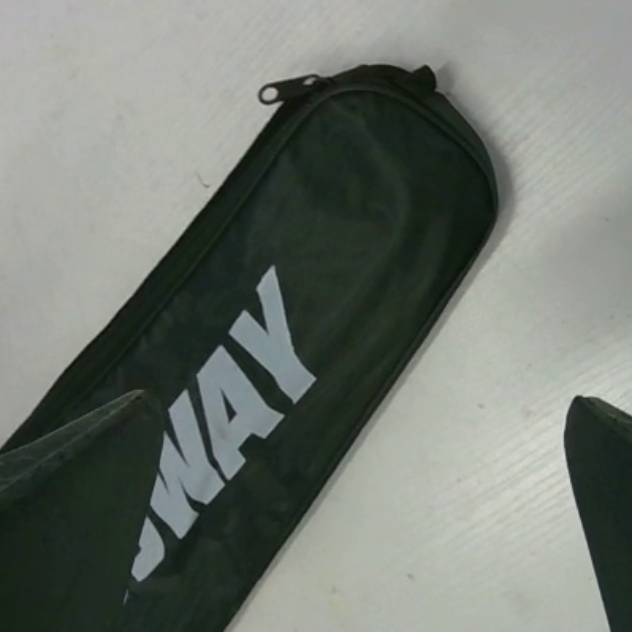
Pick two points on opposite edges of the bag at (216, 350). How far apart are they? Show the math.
Actual size: about 13.7 cm
Endpoints: (134, 294), (350, 442)
Size in the image = sqrt((350 - 134)^2 + (442 - 294)^2) = 262 px
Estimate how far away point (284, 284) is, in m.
0.309
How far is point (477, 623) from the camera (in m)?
0.341
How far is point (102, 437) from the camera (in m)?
0.116
